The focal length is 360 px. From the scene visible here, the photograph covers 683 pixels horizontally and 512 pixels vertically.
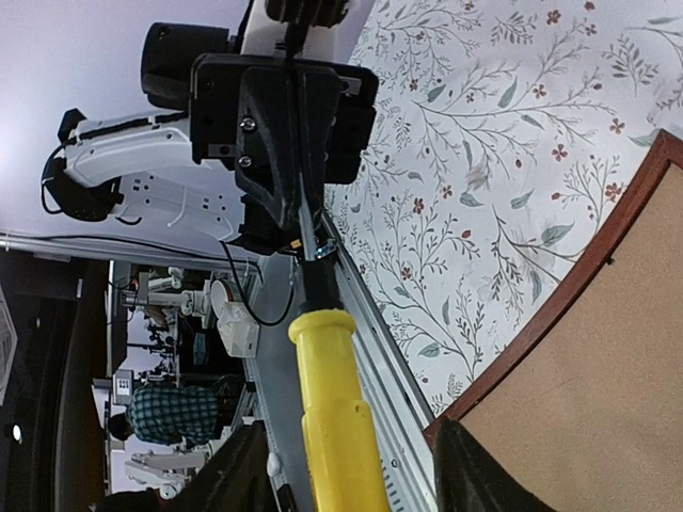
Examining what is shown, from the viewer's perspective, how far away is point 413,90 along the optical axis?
42.5 cm

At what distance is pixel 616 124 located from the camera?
20.3cm

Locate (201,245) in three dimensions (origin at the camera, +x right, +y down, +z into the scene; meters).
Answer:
(-0.344, -0.021, 0.836)

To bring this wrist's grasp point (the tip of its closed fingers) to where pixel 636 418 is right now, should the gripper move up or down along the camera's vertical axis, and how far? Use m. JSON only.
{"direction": "down", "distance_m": 0.053}

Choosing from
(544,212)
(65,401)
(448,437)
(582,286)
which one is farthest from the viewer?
(65,401)

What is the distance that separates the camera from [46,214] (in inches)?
24.56

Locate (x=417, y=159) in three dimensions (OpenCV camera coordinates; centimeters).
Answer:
(8.7, -11.1, 41.0)

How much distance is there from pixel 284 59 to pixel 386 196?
0.305 meters

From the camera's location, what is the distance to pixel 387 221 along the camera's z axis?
1.474 ft

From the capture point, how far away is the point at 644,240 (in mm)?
179

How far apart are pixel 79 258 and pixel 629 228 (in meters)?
1.118

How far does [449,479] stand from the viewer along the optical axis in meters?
0.077

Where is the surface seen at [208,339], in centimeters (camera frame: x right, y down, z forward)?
(-126.5, 80.3, 320.6)

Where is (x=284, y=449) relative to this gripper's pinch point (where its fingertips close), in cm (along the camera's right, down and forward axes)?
(-12.3, 35.2, 58.0)

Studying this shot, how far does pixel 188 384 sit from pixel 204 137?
355.4cm

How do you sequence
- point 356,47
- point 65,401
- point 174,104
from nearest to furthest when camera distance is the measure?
1. point 174,104
2. point 356,47
3. point 65,401

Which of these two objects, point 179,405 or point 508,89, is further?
point 179,405

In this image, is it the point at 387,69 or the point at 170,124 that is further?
the point at 387,69

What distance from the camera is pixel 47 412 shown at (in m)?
3.207

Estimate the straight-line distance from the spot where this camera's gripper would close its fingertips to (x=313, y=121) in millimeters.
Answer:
121

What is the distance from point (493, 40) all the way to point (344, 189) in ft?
1.046

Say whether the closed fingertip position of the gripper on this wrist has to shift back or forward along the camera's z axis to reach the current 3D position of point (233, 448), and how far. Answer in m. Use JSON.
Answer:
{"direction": "back", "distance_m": 0.018}

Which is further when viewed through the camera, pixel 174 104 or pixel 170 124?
pixel 170 124

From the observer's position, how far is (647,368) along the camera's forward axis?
0.166m

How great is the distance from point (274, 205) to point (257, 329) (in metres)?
0.778

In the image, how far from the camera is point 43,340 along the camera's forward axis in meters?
3.680

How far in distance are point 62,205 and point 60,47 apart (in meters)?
0.380
